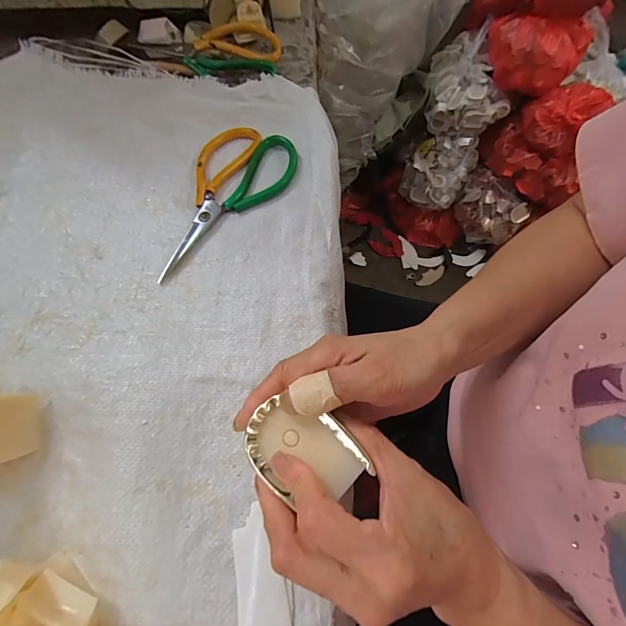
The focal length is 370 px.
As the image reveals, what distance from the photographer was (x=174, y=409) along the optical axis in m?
0.293

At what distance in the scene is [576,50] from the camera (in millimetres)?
845

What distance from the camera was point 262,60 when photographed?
43.3cm

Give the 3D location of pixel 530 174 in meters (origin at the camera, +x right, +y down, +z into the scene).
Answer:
(0.561, -0.356, 0.944)

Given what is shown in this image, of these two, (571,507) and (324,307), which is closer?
(571,507)

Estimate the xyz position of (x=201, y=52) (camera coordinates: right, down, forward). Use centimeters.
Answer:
(-13.6, -31.8, 44.7)

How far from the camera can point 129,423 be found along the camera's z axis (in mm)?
286

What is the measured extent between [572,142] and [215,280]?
946 mm

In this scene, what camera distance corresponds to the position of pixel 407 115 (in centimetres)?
99.1

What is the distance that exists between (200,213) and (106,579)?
0.304 metres

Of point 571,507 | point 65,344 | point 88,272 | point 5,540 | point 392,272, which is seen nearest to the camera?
point 571,507

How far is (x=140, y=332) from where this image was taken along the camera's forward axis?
32.1 centimetres

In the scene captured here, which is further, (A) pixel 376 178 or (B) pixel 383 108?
(A) pixel 376 178

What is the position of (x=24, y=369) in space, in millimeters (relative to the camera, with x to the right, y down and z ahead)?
(-242, 48, 307)

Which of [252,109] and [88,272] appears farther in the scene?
[252,109]

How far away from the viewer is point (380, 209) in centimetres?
118.3

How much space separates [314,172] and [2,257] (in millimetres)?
323

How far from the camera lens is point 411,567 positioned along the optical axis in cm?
15.7

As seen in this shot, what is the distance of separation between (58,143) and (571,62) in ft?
3.504

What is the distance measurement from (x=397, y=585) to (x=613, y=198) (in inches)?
10.36

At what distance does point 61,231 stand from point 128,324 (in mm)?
136

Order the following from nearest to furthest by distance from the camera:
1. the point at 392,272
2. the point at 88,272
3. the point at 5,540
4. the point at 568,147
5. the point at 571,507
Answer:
the point at 571,507, the point at 5,540, the point at 88,272, the point at 568,147, the point at 392,272

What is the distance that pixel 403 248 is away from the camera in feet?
3.825
